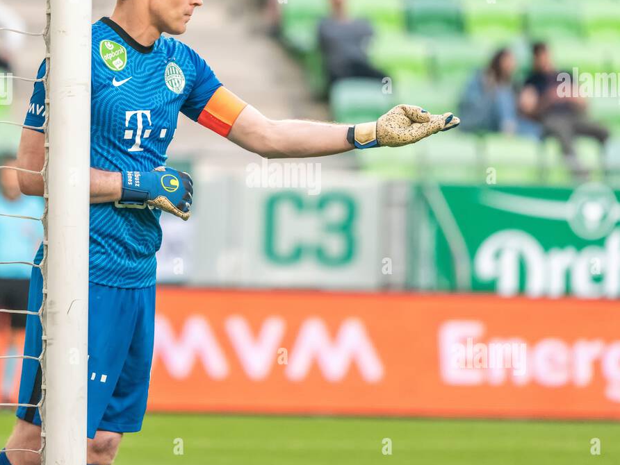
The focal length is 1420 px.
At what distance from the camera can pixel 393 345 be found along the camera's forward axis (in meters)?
10.5

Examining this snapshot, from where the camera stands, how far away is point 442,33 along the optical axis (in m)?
14.6

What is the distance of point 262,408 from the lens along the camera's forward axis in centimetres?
1038

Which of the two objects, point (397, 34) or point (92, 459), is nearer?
point (92, 459)

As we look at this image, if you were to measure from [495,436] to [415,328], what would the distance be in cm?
126

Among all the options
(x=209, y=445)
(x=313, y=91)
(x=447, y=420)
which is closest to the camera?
(x=209, y=445)

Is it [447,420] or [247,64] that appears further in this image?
[247,64]

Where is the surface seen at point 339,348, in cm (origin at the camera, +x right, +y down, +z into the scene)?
(22, 85, 1046)

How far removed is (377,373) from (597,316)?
5.62ft

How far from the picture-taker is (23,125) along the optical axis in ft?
14.9

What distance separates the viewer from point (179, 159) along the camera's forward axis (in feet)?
34.3

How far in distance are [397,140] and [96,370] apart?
1228 millimetres

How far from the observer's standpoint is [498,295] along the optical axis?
10.8m

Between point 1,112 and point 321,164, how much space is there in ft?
9.67

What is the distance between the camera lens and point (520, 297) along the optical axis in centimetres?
1071

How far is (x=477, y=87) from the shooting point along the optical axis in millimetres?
12643

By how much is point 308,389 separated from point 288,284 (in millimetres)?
800

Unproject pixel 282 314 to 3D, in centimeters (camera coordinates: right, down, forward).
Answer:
(-20, 61, 1047)

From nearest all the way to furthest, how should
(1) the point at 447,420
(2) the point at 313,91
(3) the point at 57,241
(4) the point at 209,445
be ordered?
(3) the point at 57,241, (4) the point at 209,445, (1) the point at 447,420, (2) the point at 313,91

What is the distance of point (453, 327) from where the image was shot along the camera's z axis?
34.7 feet

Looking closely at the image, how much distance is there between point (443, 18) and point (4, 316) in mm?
6322

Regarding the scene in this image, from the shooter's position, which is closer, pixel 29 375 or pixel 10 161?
pixel 29 375

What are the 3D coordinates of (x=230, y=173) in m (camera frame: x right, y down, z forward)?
(-0.59, -0.44, 10.55)
